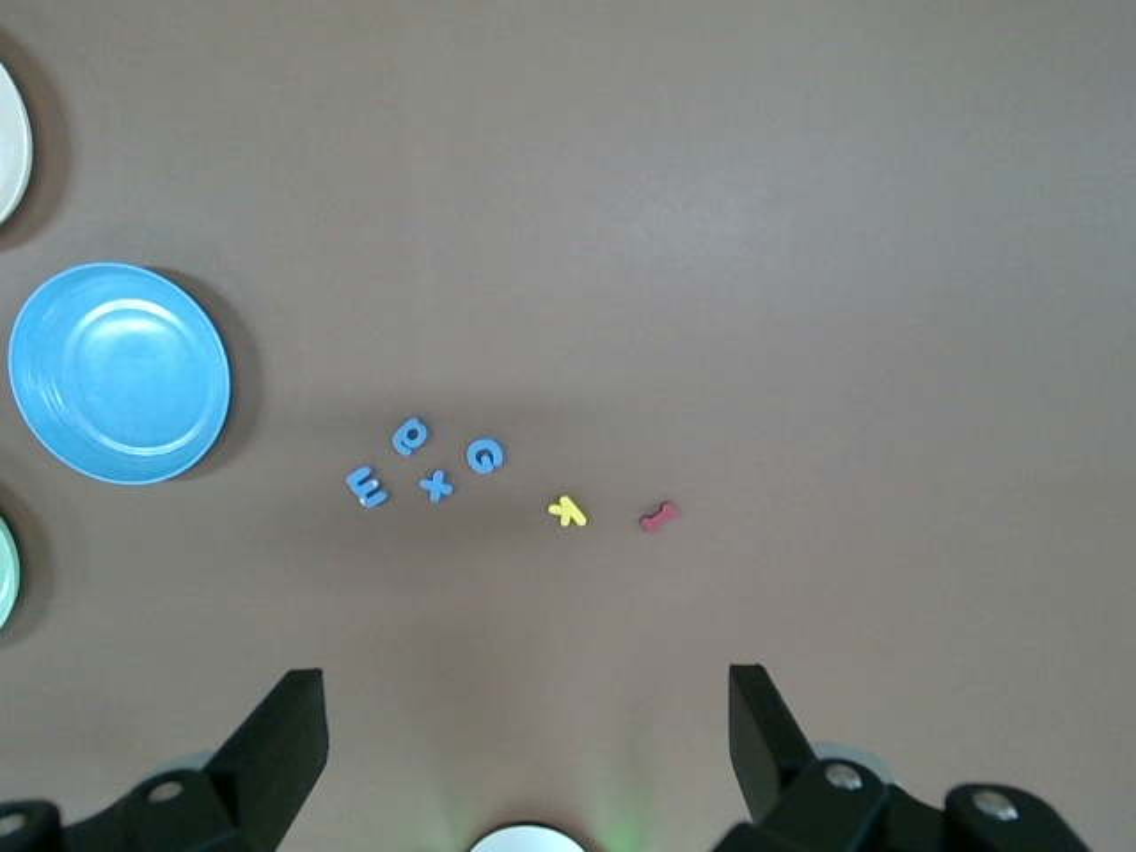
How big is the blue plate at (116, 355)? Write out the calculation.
Physical span ~ 19.8 cm
Opposite edges: (36, 291), (201, 455)
Apparent span = sqrt((201 - 36)**2 + (455 - 291)**2) = 233 px
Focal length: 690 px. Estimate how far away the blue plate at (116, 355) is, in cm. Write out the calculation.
Depth = focal length * physical span / apparent span = 690 * 19.8 / 233 = 58.6 cm
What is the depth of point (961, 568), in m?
0.649
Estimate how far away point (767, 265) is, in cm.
60.1
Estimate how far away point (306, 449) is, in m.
0.641
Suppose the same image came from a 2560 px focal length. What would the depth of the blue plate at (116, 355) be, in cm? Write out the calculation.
Depth = focal length * physical span / apparent span = 2560 * 19.8 / 233 = 217.5 cm
